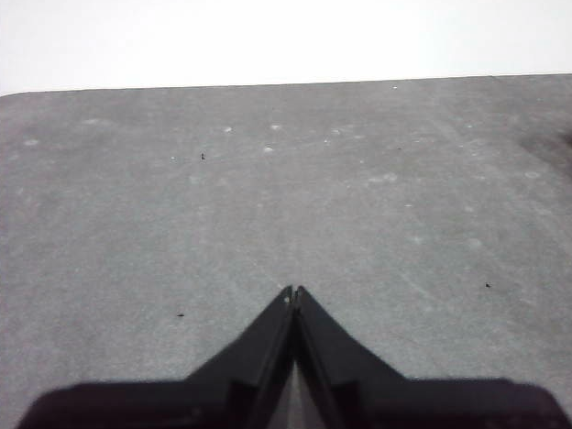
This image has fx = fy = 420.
the surface at <321, 54> z-depth: 688mm
nearest to cam (the surface at <34, 26>|the surface at <5, 367>): The surface at <5, 367>
estimated depth of the surface at <203, 243>: 342mm
the surface at <467, 11> depth value: 680mm
the surface at <173, 27> depth value: 639mm
the surface at <80, 170> depth from viewpoint: 447mm
